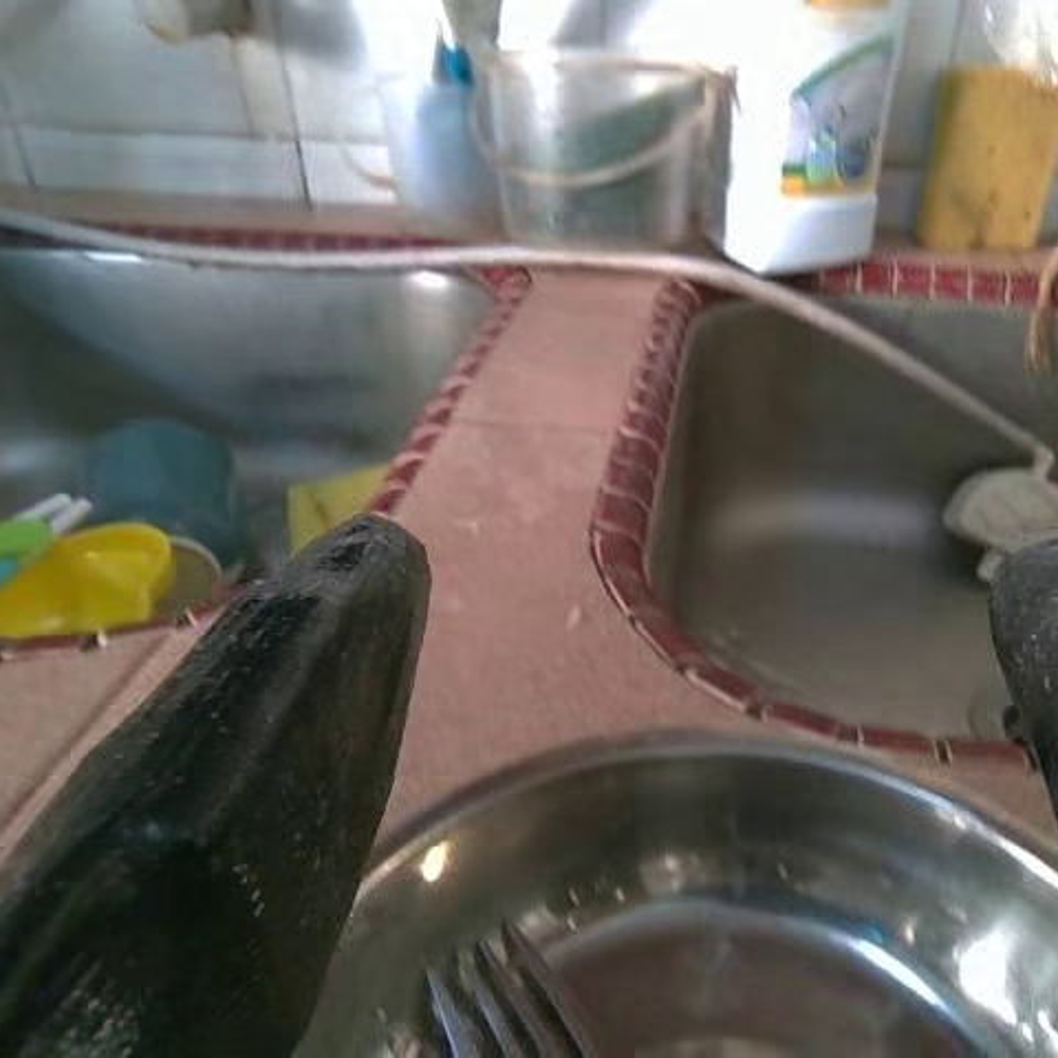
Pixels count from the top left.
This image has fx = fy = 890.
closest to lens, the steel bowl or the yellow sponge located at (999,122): steel bowl
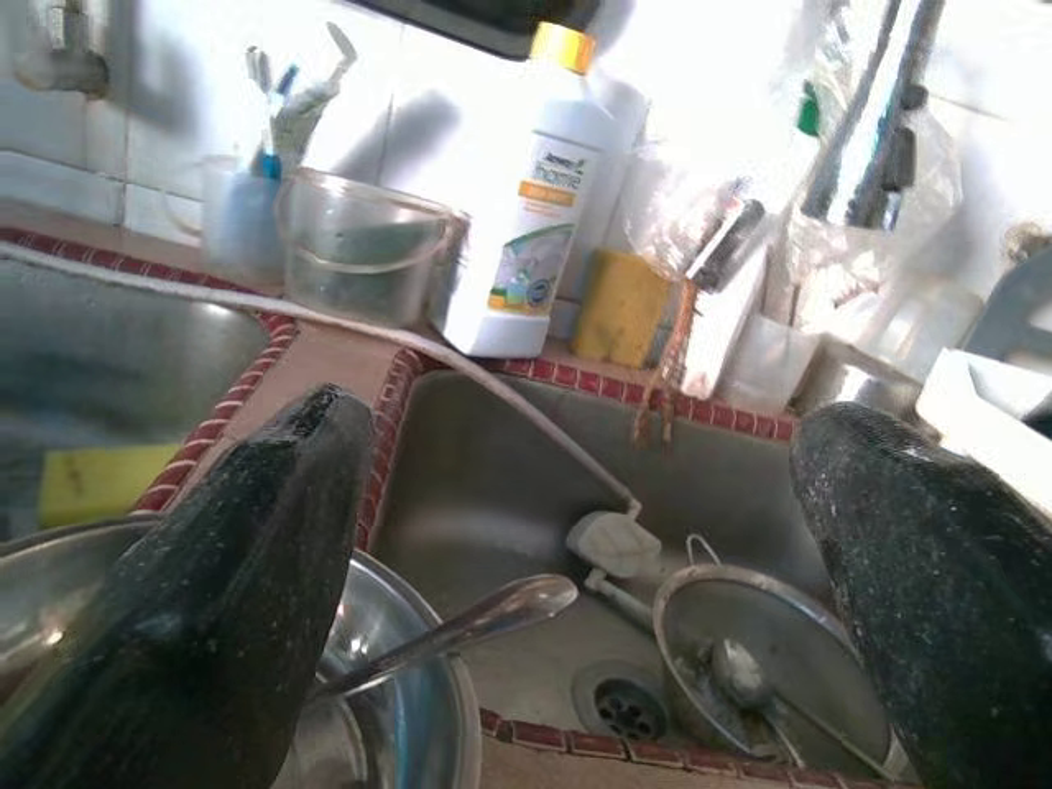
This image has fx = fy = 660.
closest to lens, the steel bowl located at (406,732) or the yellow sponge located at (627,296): steel bowl
